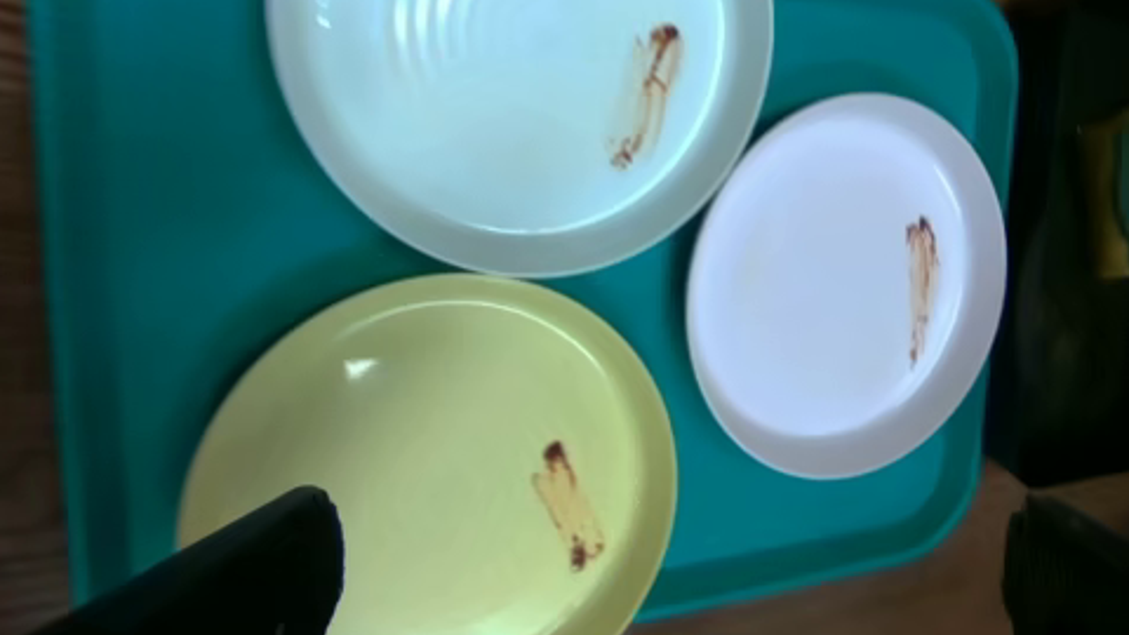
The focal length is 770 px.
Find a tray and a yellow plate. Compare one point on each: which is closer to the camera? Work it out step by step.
Tray: pixel (118, 186), depth ≈ 25.6 cm
Yellow plate: pixel (424, 469), depth ≈ 30.9 cm
Depths: 25.6 < 30.9
Closer to the camera: tray
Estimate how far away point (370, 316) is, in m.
0.288
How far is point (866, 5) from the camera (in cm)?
36.6
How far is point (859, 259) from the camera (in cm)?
38.4
